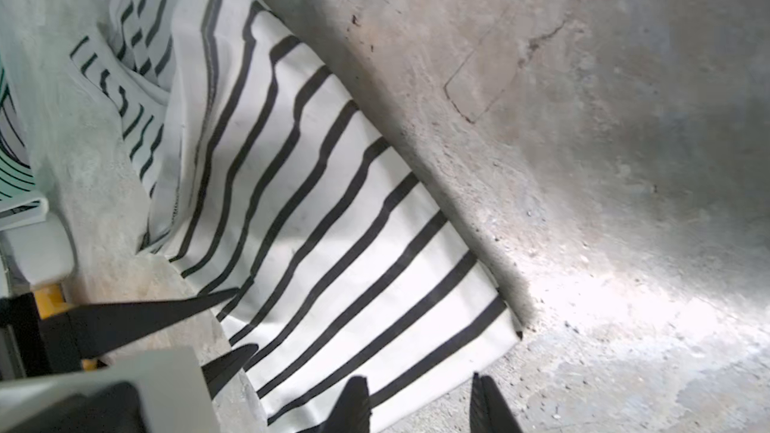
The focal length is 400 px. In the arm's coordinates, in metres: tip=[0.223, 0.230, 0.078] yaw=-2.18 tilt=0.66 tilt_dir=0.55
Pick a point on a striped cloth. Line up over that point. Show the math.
Striped cloth: at (292, 212)
Where the gripper would land: (524, 273)
Offset right in the picture ≈ -0.119 m
Offset up in the picture ≈ 0.003 m
Picture right, in the arm's axes = (cos(yaw), sin(yaw)) = (cos(-2.18), sin(-2.18)) = (-0.572, -0.820)
Picture up, in the arm's axes = (-sin(yaw), cos(yaw)) = (0.820, -0.572)
Move = offset right × picture right + offset up × picture up = -0.119 × (-0.572, -0.820) + 0.003 × (0.820, -0.572) = (0.071, 0.096) m
New position = tip + move = (0.223, 0.230) + (0.071, 0.096) = (0.294, 0.326) m
Distance to move = √(0.071² + 0.096²) = 0.119 m
Lined up before moving (within 0.02 m)? 0.119 ≥ 0.02, so no
